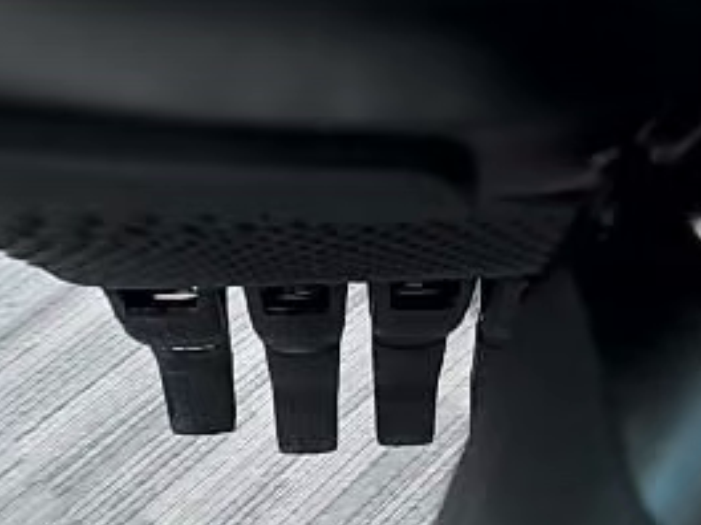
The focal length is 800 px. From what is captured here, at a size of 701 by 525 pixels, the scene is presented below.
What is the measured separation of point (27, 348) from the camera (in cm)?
65.5

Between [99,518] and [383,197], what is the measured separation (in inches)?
23.33

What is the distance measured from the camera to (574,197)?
0.230 feet

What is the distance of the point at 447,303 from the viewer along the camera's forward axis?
117 millimetres

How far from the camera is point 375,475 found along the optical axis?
607 millimetres

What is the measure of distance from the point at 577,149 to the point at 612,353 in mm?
16

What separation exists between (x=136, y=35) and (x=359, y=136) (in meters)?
0.017

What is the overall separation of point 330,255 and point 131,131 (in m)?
0.027

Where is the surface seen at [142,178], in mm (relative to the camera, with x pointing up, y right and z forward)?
(6, -17, 65)

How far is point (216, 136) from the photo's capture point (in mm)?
62

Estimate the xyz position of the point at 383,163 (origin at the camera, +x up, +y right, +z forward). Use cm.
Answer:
(0.8, 0.3, 6.4)

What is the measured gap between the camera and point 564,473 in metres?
0.063

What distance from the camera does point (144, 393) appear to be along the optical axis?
2.095 feet

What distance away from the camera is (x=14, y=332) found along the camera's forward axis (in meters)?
0.662

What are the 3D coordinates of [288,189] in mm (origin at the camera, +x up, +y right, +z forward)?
(6, -5, 66)

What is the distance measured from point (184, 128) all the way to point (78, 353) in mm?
633

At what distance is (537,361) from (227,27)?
0.123 feet

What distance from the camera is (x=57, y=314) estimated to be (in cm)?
66.9
